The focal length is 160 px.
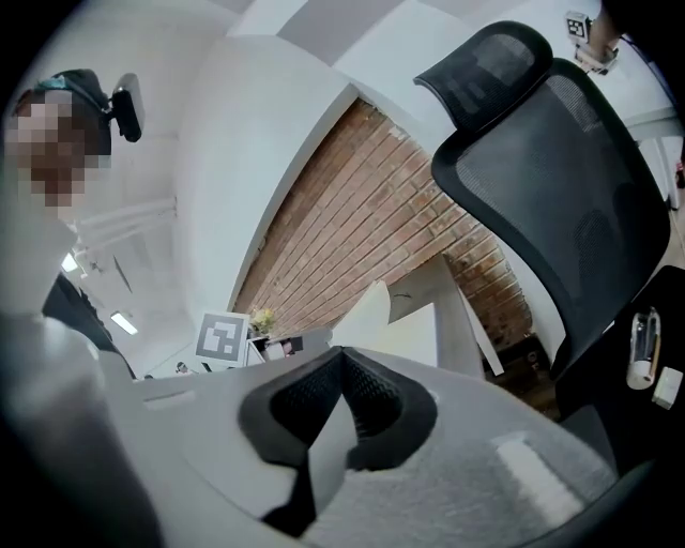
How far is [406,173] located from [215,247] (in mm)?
1391

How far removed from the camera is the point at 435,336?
0.889 feet

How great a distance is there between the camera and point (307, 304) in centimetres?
103.2

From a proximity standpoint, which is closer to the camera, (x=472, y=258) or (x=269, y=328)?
(x=472, y=258)

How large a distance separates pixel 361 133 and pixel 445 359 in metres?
0.760

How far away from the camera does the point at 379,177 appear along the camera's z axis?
57.7 centimetres

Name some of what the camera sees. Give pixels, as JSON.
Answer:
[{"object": "black office chair", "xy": [556, 181]}]

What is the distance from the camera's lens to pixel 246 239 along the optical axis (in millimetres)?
861

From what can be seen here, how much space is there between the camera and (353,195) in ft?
2.128

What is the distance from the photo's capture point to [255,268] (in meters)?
1.152

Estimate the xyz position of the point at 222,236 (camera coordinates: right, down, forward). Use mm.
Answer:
(-867, -240, 990)

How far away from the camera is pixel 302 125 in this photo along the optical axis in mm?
483

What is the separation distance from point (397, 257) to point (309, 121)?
2.096 feet

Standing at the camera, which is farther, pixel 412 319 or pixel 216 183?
pixel 216 183

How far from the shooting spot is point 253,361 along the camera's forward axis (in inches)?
6.13

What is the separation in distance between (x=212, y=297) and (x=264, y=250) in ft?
3.957

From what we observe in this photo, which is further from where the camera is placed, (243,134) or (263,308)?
(263,308)

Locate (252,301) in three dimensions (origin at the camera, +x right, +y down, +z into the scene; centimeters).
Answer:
(-85.2, 29.7, 138.3)
